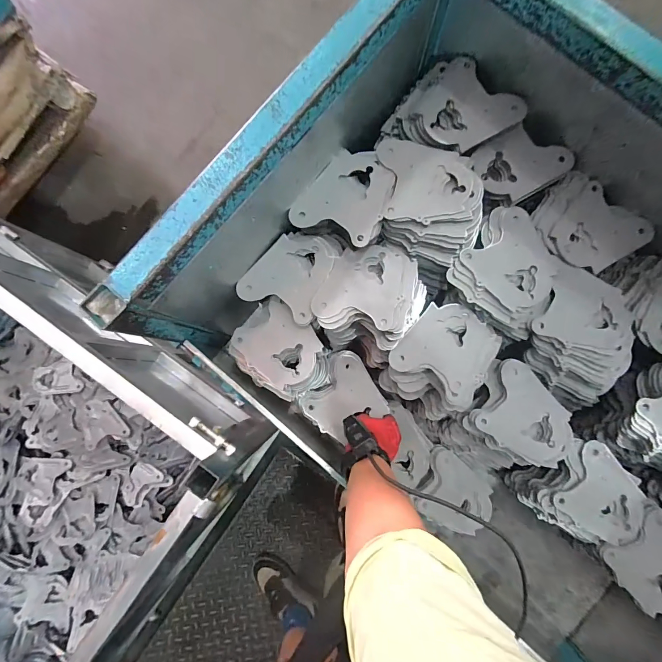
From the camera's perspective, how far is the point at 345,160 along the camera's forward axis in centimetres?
60.8

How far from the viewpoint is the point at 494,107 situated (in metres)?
0.629

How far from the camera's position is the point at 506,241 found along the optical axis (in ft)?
2.004

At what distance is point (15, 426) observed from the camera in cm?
111.7

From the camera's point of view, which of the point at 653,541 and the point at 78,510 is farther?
the point at 78,510

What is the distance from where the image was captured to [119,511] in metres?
1.089

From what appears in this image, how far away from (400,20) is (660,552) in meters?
0.985

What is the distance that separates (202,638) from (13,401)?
0.996 meters

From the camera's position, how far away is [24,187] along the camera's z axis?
64.30 inches

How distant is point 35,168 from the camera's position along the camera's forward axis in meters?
1.622

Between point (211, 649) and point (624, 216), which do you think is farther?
point (211, 649)

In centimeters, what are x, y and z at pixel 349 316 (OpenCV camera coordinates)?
(2.9, -2.4, 58.9)

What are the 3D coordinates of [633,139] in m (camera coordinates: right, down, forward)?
(0.484, -0.307, 0.589)

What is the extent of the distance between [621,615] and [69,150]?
8.837 feet

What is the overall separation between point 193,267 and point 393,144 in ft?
1.319

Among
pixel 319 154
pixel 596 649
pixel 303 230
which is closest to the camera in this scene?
pixel 319 154

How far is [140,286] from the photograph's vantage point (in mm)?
397

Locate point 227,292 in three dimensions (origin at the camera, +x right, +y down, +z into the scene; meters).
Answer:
(-0.174, -0.064, 0.596)

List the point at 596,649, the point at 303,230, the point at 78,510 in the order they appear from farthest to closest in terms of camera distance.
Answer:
1. the point at 78,510
2. the point at 596,649
3. the point at 303,230

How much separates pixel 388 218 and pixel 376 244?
5.9 centimetres

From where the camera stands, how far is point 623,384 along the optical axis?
65.2cm

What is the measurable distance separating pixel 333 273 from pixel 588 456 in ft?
1.800

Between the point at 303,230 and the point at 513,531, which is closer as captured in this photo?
the point at 303,230
